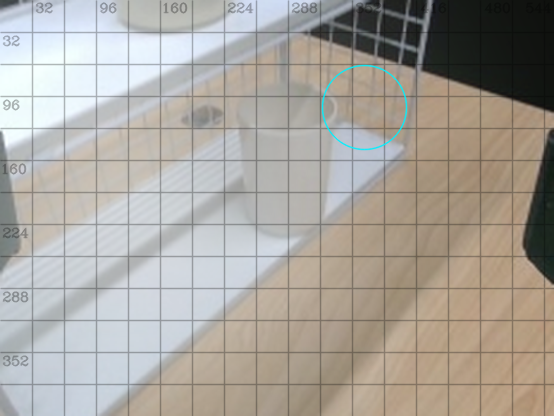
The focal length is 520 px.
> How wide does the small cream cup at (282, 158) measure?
64 millimeters
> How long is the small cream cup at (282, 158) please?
116 millimeters
